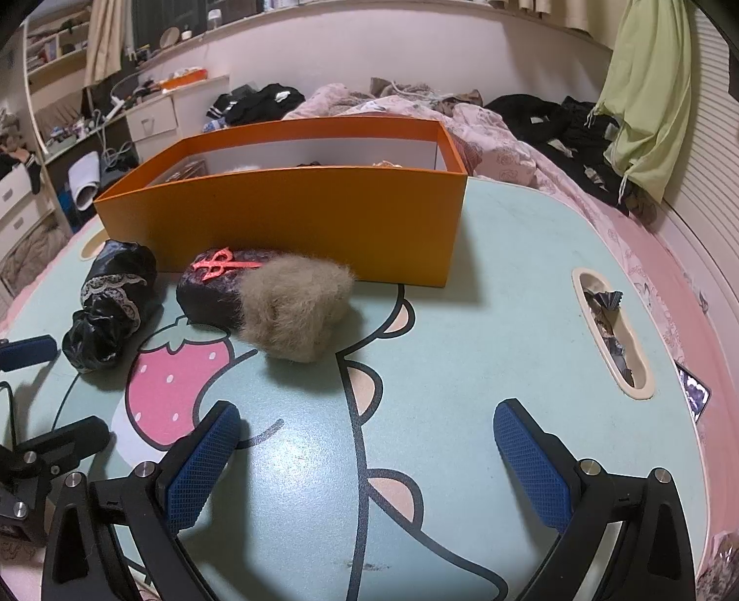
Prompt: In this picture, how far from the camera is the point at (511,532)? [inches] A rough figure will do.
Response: 4in

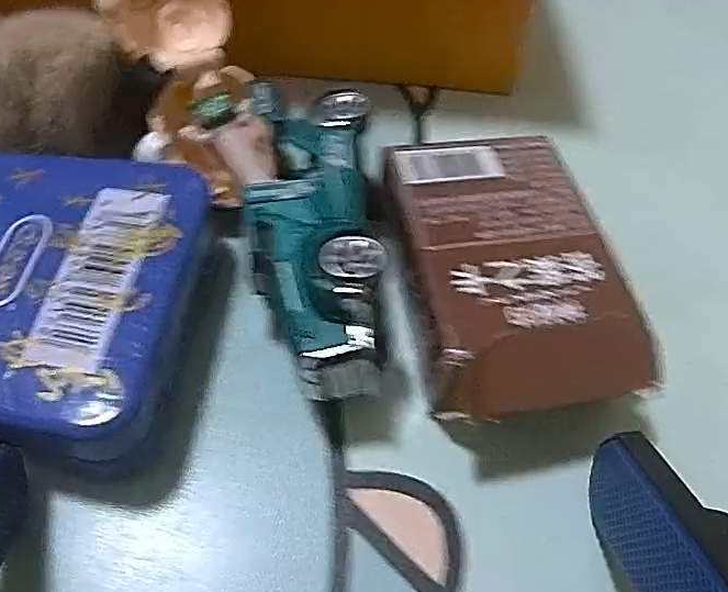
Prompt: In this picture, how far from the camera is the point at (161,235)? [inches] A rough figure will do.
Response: 5in

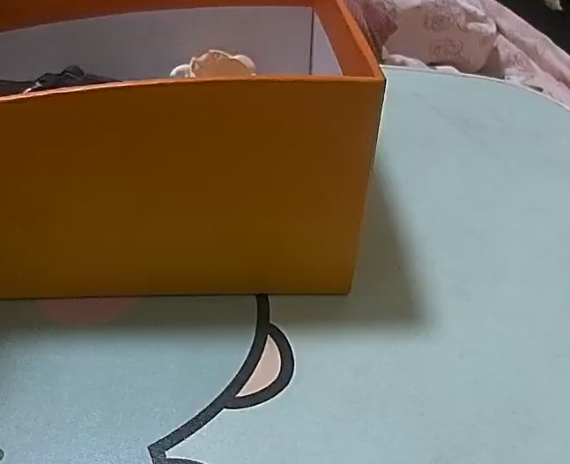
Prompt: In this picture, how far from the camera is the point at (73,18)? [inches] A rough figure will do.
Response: 10in

